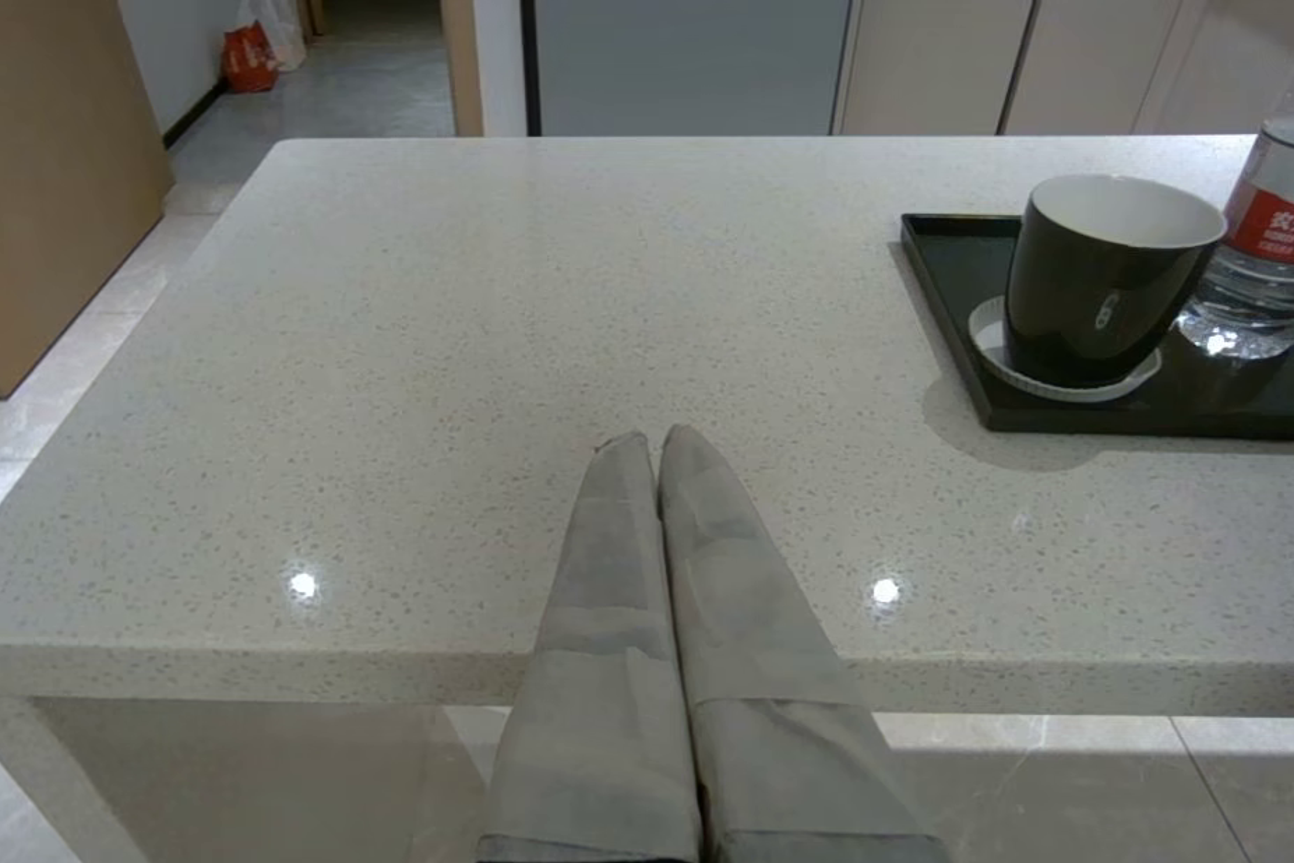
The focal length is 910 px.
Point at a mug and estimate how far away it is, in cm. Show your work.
Pixel: (1099, 271)
Edges: (1074, 385), (1136, 178)
Apparent size = √((1136 − 1074)² + (385 − 178)²) = 216 px
Physical size ≈ 11.4 cm
Depth = focal length × physical size / apparent size = 910 × 11.4 / 216 = 48.0 cm
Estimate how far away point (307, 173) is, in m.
0.77
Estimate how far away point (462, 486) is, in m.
0.45
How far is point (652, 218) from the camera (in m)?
0.69
